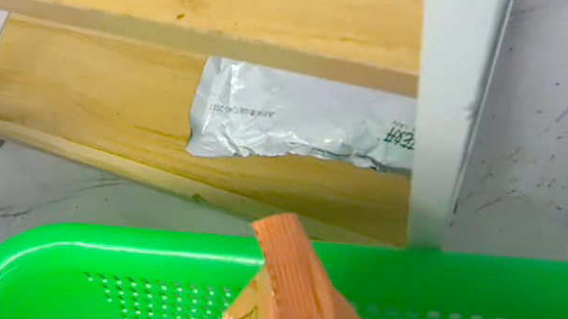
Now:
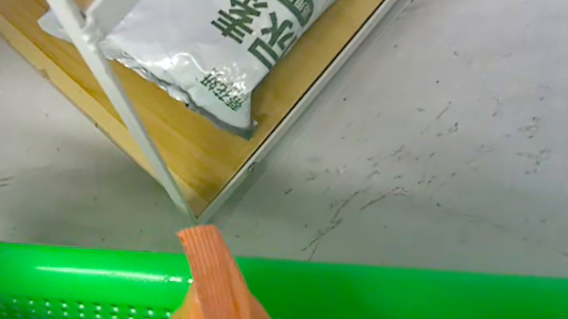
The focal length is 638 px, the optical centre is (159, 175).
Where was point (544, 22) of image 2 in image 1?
out of view
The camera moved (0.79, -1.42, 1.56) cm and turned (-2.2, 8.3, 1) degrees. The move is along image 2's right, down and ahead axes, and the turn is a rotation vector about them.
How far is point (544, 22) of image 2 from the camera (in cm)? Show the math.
Same point in image 1: out of view, so can't triangulate
Estimated depth: about 33.8 cm
